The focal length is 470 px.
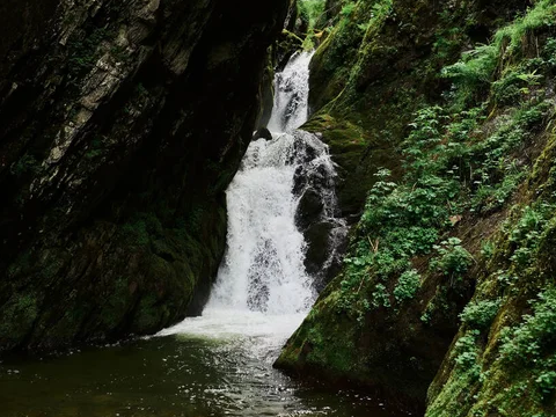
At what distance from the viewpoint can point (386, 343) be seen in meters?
7.53

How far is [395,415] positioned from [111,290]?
7450 mm

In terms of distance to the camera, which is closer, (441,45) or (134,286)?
(134,286)

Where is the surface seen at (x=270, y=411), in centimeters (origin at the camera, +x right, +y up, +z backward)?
(-11, -300, -692)

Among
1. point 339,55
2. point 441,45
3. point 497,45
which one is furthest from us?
point 339,55

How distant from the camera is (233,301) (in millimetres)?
15534

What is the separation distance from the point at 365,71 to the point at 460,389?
15.2 metres

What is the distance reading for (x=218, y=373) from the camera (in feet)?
28.8

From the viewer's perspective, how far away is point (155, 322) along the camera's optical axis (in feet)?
40.6

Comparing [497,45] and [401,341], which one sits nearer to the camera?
[401,341]

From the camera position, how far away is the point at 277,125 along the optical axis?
2504cm

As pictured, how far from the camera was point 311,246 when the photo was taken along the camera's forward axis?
50.6 ft

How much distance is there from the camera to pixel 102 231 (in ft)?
37.4

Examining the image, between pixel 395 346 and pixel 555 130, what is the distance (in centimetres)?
400

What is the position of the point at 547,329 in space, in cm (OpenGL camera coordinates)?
(218, -98, -382)

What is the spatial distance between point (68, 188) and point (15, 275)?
209cm

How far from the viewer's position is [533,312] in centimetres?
442

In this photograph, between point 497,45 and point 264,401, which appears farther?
point 497,45

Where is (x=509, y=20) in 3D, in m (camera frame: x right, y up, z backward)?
(7.21, 5.88, -14.55)

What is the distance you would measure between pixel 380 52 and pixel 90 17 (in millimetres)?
11290

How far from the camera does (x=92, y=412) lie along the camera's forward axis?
6586 mm

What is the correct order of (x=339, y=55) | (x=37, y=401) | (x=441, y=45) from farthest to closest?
(x=339, y=55)
(x=441, y=45)
(x=37, y=401)

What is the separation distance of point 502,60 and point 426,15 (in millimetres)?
6376
